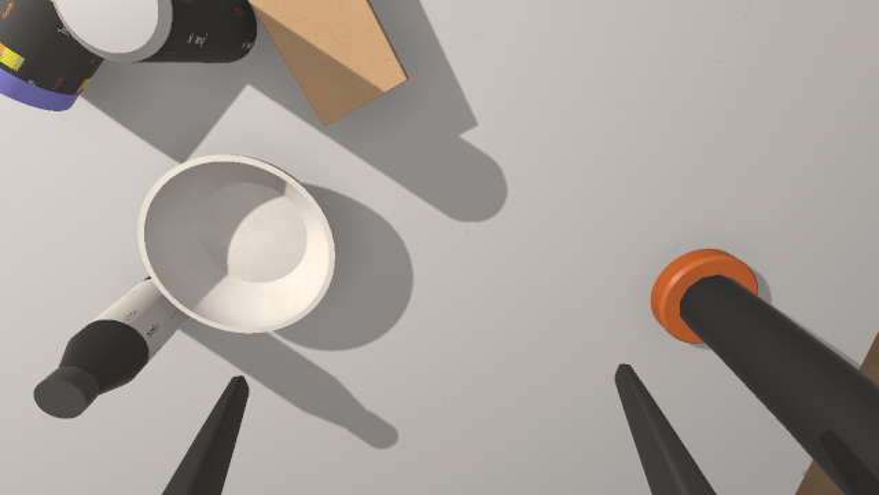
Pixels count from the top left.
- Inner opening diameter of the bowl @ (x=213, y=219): 13.7 cm
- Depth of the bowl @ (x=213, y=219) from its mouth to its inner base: 3.5 cm
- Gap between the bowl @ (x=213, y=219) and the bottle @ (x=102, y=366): 0.6 cm
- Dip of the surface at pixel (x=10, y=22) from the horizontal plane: 1°
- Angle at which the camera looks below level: 68°
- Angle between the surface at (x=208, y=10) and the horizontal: 90°
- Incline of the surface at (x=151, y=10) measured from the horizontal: 2°
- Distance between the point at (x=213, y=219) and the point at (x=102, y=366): 13.1 cm
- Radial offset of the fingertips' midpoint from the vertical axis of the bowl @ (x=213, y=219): 15.0 cm
